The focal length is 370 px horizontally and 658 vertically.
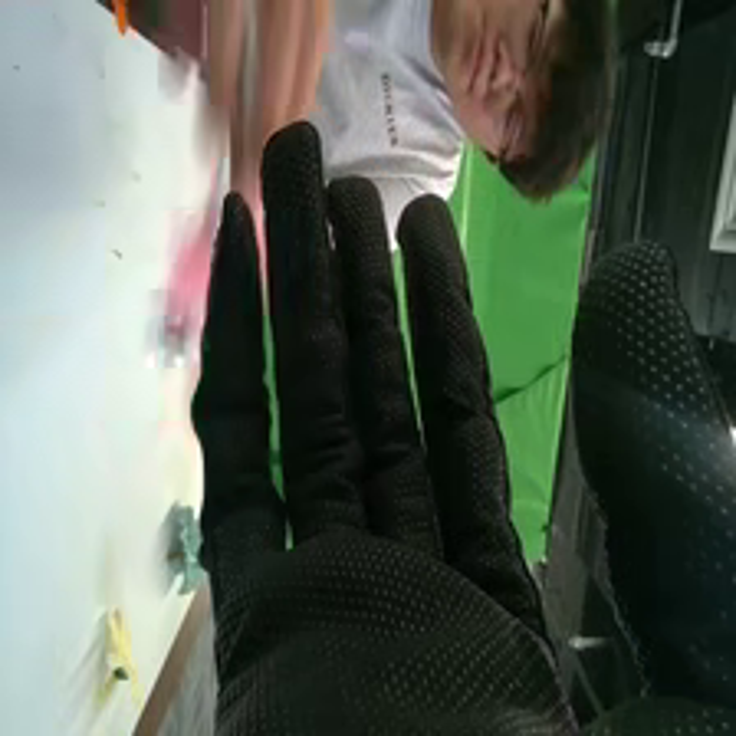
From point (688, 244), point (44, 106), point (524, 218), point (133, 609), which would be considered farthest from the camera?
point (688, 244)

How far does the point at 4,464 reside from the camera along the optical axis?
176mm

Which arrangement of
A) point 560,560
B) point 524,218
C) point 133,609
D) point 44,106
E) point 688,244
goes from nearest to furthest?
point 44,106 → point 133,609 → point 524,218 → point 688,244 → point 560,560

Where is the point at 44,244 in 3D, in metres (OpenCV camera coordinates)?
(-0.170, -0.035, 0.191)

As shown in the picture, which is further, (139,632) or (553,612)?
(553,612)

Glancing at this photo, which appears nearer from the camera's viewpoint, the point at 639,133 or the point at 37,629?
the point at 37,629

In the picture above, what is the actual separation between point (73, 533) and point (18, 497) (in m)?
0.042

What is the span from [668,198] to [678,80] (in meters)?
0.362

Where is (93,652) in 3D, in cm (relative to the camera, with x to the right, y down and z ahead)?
(-18.3, 10.6, 24.2)

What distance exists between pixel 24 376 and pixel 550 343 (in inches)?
62.47

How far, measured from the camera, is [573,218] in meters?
1.387

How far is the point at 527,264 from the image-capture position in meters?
1.453

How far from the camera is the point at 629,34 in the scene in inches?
90.54

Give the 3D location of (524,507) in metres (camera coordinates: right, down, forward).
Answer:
(0.660, 0.346, 1.603)

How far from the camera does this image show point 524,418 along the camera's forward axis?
1573mm

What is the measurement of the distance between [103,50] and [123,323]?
9.8cm

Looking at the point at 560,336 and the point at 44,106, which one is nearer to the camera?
the point at 44,106

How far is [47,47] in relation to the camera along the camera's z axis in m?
0.188

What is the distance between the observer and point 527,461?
159.3cm

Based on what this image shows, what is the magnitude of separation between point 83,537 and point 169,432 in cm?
10.3

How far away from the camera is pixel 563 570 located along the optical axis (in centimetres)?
267.2

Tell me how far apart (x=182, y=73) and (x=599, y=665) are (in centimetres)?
281.9

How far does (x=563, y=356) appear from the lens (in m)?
1.495
